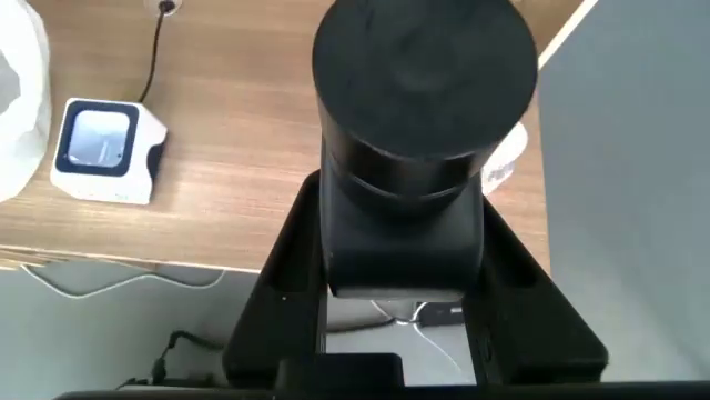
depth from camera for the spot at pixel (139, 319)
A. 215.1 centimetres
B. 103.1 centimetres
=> B
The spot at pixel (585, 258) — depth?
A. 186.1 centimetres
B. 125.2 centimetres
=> B
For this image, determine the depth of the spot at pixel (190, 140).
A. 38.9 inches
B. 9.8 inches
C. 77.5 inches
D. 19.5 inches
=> D
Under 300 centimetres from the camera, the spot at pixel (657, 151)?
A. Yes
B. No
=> A
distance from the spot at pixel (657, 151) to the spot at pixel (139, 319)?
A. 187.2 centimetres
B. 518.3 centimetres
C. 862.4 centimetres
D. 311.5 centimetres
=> A
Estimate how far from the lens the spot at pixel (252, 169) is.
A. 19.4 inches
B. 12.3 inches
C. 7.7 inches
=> A
